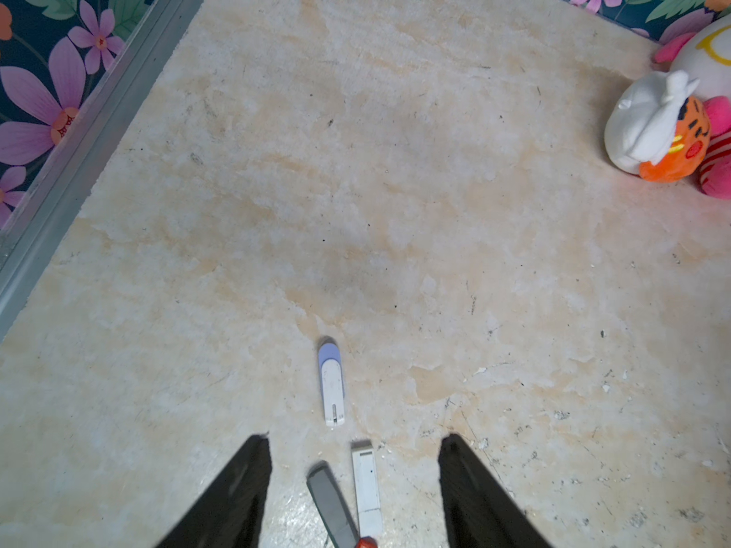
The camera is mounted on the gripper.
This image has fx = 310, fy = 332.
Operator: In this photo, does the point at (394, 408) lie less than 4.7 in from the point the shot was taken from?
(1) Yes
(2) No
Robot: 2
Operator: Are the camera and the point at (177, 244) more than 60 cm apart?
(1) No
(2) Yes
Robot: 1
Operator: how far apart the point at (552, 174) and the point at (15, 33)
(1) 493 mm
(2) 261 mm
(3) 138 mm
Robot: 1
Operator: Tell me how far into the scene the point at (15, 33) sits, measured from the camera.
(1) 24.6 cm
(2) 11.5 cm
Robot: 1
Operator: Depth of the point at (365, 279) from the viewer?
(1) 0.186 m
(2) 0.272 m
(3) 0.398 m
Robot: 2
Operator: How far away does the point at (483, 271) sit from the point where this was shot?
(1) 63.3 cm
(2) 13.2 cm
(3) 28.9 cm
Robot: 3
